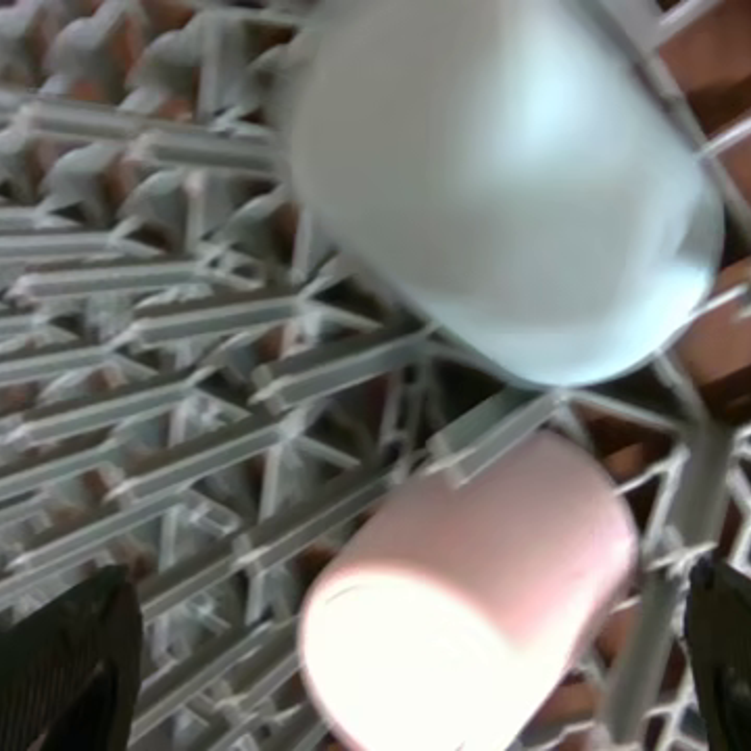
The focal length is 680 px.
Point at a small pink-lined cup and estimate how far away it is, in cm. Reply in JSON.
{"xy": [459, 601], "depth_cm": 14.5}
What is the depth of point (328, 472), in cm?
27.3
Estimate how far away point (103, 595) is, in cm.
8.1
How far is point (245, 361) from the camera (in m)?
0.283
